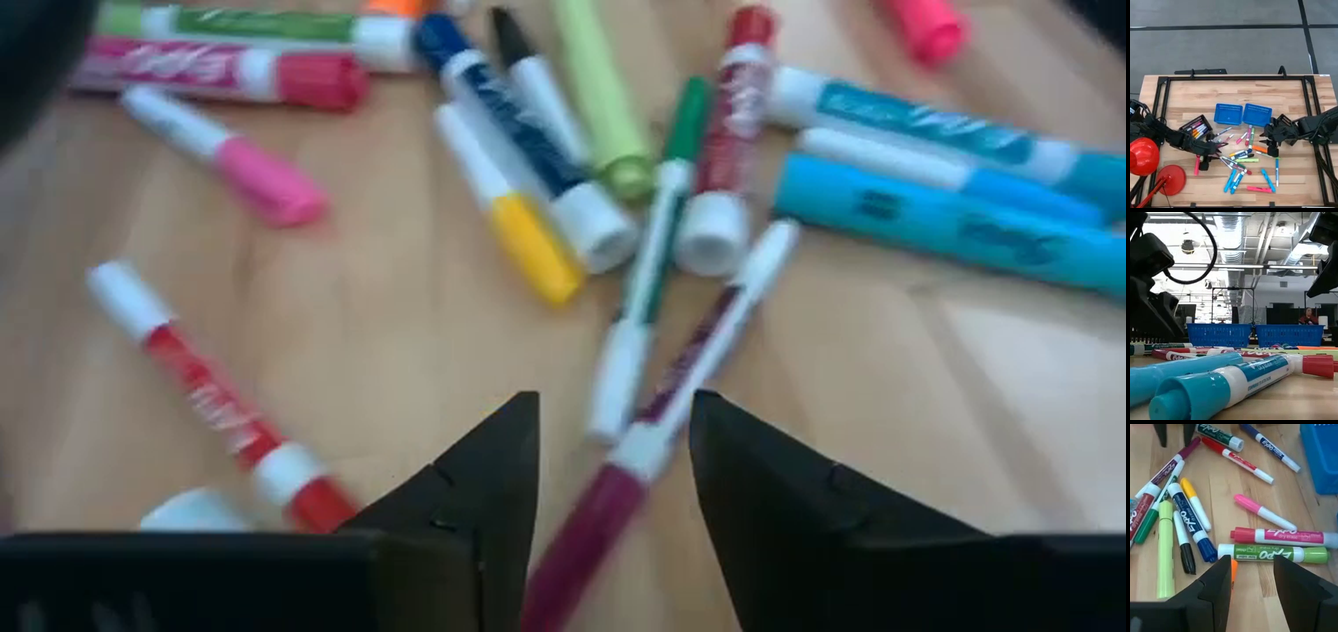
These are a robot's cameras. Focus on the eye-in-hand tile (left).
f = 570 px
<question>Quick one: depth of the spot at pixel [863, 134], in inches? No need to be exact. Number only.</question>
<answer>7</answer>
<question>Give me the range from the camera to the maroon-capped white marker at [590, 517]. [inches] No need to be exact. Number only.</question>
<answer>5</answer>
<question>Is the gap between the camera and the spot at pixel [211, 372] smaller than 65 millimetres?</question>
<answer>No</answer>
